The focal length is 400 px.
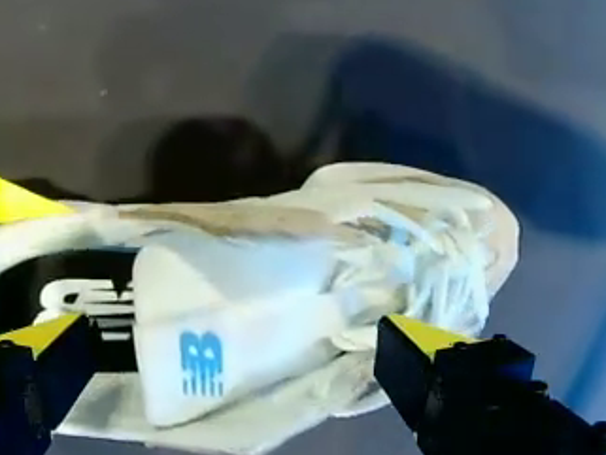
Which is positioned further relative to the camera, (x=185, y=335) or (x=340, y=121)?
(x=340, y=121)

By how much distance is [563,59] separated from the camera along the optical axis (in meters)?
0.285

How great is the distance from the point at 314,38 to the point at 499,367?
196mm

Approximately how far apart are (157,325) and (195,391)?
25 millimetres

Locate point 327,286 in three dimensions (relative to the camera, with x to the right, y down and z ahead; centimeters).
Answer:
(0.8, 2.0, 13.2)

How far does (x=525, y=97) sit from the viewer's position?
0.884ft

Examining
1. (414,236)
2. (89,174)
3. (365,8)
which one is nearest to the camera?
(414,236)

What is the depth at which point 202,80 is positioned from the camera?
0.641 feet

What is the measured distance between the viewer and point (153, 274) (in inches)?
4.18

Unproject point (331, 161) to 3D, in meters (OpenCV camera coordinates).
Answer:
(0.016, -0.037, 0.223)

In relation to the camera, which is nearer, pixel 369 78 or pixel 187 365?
pixel 187 365

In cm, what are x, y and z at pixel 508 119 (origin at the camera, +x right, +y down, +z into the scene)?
(15.8, -7.4, 26.4)

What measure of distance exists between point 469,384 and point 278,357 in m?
0.067

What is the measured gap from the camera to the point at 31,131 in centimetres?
16.9

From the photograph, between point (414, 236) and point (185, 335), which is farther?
point (414, 236)

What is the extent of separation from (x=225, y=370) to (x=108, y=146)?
0.134m

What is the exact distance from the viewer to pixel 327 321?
5.35 inches

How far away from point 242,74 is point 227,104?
0.063ft

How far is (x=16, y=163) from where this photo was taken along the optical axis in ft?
0.553

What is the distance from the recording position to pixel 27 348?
0.242ft

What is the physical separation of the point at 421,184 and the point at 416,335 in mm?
97

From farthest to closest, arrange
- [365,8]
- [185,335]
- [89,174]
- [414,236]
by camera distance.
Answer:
[365,8] > [89,174] > [414,236] > [185,335]

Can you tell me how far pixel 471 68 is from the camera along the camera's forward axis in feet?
0.817
